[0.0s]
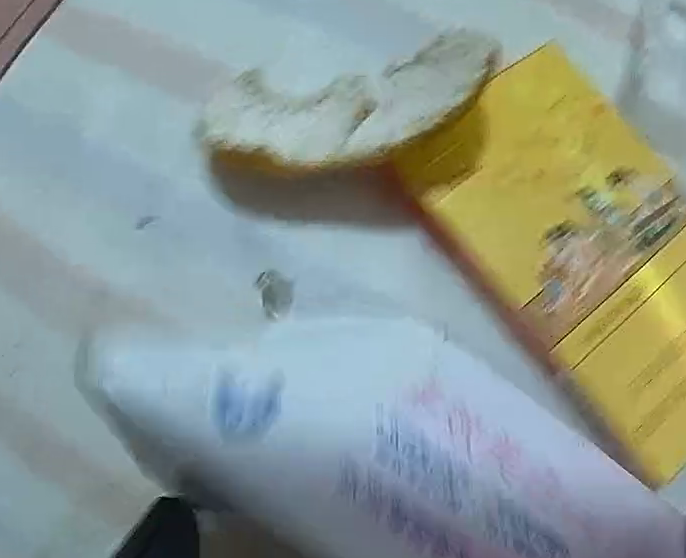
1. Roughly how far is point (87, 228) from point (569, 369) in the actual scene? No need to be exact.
About 126 mm.
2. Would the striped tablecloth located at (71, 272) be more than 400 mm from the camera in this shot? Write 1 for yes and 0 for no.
0
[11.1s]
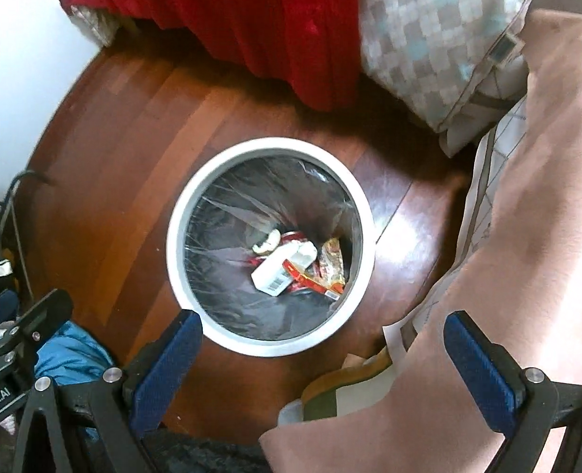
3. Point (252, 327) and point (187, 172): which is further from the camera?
Point (187, 172).
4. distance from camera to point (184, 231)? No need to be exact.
About 362 mm.
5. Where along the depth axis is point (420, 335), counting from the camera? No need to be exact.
About 220 mm.
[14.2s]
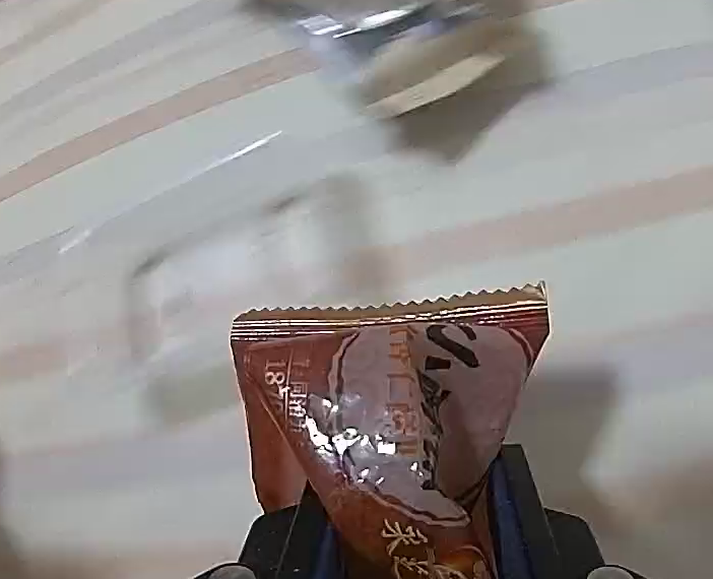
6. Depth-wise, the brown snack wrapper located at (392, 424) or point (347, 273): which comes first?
The brown snack wrapper located at (392, 424).
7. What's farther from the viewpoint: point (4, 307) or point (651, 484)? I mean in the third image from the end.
Point (4, 307).
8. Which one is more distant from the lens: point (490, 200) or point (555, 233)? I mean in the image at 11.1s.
Point (490, 200).
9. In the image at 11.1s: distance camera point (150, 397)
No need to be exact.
About 68 mm.
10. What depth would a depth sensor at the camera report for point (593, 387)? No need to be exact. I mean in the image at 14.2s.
About 155 mm.
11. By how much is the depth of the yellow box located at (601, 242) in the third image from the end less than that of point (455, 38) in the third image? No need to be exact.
29 mm.
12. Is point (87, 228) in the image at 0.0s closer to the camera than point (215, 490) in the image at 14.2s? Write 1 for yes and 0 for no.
1
